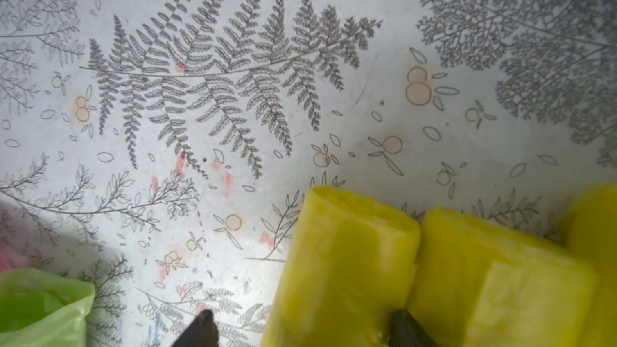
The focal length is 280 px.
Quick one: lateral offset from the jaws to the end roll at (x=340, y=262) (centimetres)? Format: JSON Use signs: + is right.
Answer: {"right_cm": 1.1}
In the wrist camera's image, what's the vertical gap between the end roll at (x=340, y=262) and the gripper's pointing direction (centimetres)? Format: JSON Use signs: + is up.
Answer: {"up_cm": 2.2}
